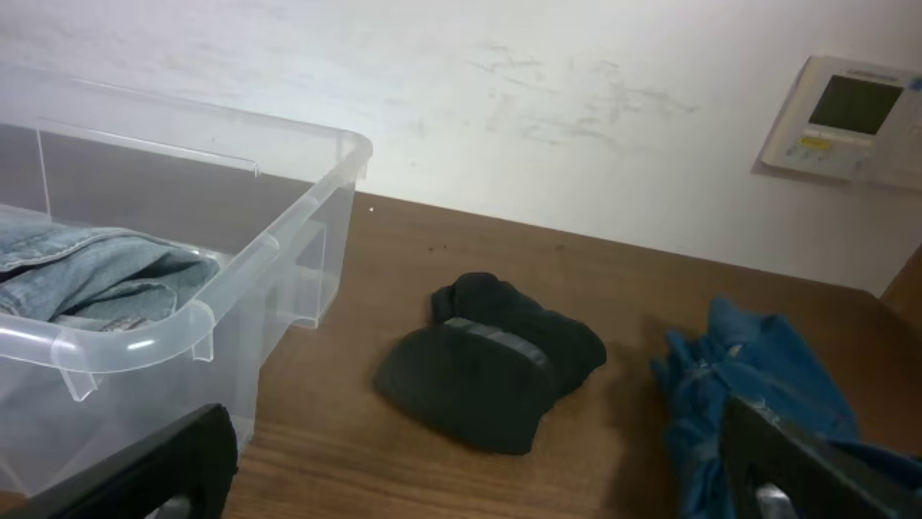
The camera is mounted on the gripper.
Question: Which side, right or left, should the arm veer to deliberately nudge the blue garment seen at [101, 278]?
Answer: left

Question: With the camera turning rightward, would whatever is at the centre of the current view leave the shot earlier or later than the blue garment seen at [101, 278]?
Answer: later

